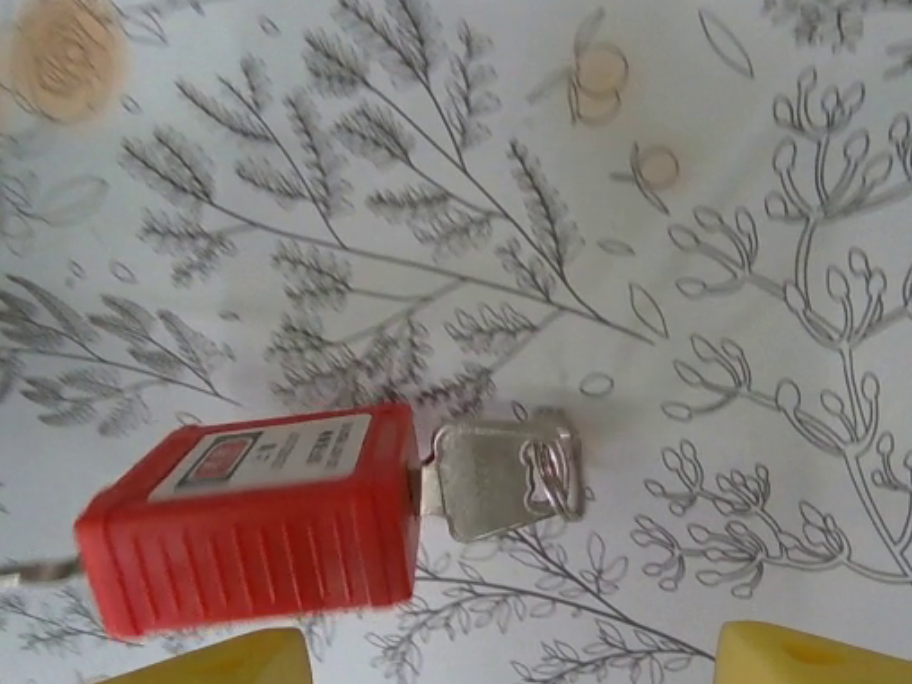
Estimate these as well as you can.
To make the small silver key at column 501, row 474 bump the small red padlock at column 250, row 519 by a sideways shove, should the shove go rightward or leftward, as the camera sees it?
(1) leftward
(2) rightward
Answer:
(1) leftward
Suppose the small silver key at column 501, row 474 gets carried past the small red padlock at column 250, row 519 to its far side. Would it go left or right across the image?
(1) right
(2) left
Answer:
(2) left
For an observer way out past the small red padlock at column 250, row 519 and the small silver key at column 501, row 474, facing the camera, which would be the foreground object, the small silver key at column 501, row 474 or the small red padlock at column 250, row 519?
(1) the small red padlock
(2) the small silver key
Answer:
(2) the small silver key
